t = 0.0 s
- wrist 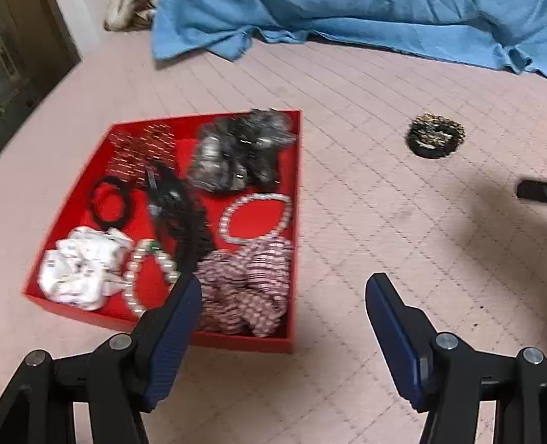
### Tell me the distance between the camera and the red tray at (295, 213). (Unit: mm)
approximately 234 millimetres

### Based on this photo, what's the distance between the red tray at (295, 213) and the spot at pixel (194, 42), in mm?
approximately 452 millimetres

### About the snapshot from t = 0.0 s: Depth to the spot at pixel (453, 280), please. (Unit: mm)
approximately 219 millimetres

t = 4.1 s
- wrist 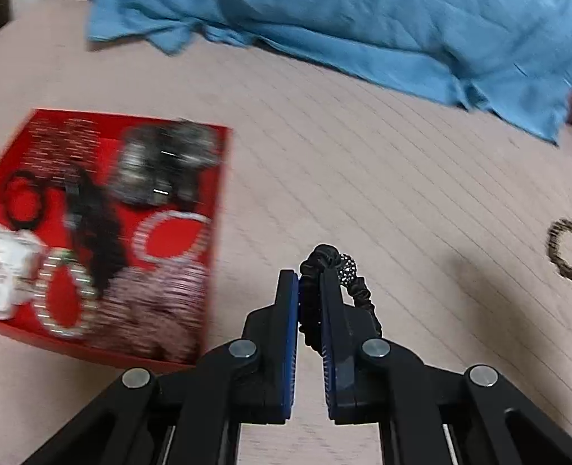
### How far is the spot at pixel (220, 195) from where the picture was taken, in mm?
approximately 318 millimetres

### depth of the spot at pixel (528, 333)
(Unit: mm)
approximately 280 millimetres

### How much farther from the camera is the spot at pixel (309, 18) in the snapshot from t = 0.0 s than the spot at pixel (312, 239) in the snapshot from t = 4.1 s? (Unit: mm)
170 millimetres

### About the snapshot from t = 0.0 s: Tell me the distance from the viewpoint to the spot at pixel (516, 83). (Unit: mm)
approximately 365 millimetres

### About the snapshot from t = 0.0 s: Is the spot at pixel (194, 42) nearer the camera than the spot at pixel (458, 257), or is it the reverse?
the spot at pixel (458, 257)

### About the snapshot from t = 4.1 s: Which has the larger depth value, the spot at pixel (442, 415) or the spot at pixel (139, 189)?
the spot at pixel (139, 189)

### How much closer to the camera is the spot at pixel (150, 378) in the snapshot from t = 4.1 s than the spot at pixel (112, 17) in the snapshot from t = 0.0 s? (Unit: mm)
549 millimetres

